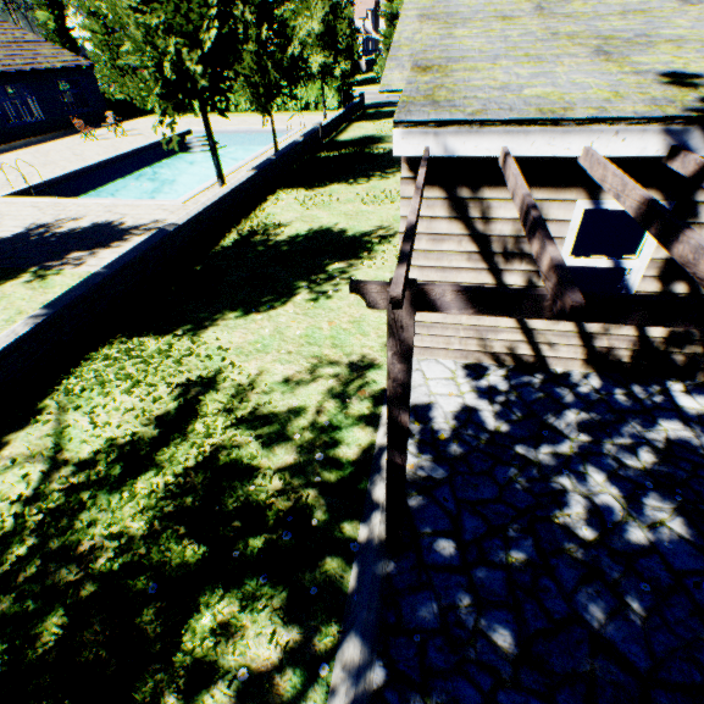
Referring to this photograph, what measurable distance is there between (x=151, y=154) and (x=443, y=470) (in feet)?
83.9

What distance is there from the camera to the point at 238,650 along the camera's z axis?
3.42 meters

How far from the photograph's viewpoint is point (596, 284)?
801 cm

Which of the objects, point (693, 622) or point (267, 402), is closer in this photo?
point (693, 622)

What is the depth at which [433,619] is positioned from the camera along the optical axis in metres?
3.51

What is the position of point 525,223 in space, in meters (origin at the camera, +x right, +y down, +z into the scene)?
(1.21, -0.89, 2.71)

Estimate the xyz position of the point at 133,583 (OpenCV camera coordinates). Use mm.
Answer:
(-2146, 2284, 3858)

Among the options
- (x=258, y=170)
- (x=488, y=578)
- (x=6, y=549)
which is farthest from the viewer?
(x=258, y=170)

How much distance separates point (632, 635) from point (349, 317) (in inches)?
229

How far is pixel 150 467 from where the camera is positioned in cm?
497

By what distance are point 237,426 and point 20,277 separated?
27.0 ft

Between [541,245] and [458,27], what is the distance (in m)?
7.23

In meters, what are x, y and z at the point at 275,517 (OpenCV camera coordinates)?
(-0.85, 1.84, 4.31)

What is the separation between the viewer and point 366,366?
20.9 feet

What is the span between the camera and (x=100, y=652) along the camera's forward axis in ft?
11.4

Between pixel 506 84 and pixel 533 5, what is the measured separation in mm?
5141

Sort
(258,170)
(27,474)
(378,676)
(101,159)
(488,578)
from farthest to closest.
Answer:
(101,159), (258,170), (27,474), (488,578), (378,676)

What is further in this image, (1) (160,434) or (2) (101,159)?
(2) (101,159)

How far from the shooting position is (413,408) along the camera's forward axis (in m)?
5.58

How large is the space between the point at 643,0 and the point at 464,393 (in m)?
8.30

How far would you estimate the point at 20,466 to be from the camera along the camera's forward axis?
16.9 ft

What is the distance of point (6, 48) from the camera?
83.3ft

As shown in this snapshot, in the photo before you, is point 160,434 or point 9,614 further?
point 160,434
